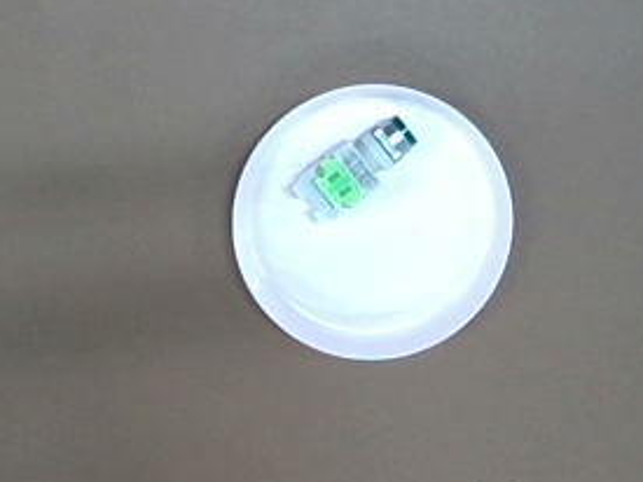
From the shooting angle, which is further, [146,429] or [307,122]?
[146,429]

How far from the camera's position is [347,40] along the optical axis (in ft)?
1.943

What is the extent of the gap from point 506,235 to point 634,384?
0.478ft

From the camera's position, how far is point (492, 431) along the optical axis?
0.650 metres

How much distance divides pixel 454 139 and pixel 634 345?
0.193 meters

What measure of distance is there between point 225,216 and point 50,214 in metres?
0.119

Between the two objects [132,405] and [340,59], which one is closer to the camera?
[340,59]

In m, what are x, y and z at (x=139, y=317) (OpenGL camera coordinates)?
(-0.126, -0.052, -0.623)

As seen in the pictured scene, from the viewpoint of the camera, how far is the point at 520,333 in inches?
25.08

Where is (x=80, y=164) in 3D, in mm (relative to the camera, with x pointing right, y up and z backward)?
(-163, 52, -600)

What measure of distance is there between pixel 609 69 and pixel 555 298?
158 mm

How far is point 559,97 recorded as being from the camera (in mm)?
606

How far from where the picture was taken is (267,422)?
0.642 metres

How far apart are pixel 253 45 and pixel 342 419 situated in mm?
266

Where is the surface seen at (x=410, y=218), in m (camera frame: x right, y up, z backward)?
(0.059, 0.016, -0.615)

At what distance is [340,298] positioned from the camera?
2.046 ft

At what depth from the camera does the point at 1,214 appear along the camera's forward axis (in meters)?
0.604

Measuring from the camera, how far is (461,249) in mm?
620

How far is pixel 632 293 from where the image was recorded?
0.635 m

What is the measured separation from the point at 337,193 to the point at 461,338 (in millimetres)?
141
